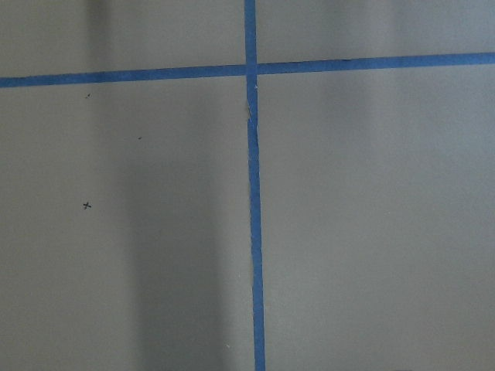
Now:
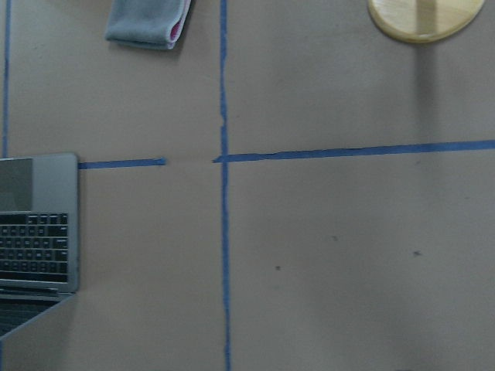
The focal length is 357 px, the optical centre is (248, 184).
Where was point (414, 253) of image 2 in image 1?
[87, 206]
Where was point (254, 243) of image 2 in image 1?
out of view
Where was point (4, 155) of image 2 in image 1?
out of view
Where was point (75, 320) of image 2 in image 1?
out of view
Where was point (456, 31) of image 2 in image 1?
out of view
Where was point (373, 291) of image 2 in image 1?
[45, 252]
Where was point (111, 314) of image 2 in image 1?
out of view
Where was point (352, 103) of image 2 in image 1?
[13, 18]
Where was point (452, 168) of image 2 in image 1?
[127, 102]
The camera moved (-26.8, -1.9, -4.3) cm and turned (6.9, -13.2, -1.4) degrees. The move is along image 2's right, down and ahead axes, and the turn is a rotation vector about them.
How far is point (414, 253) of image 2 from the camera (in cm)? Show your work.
Match in image 1: (87, 206)
Lens distortion: small
With the camera's turn undone = (87, 206) rotated by (-6.9, 13.2, 1.4) degrees = (176, 244)
Shift in x = 176 − 414 = -238 px
Pixels from centre = 176 − 248 = -72 px
Depth = (focal length × move right − pixels from centre × move ahead) / shift = (357 × (-26.8) − (-72) × (-4.3)) / (-238) = (-9567.6 − 309.6) / (-238) = -9877.2 / (-238) = 41.5 cm
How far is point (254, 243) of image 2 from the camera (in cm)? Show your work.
Match in image 1: out of view, so can't triangulate
Depth ≈ 47.2 cm
